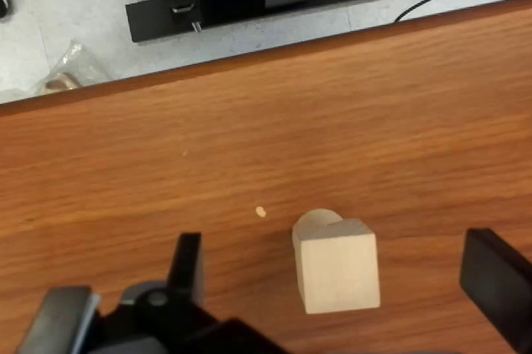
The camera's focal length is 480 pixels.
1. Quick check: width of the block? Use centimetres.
3.6
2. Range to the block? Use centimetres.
21.1
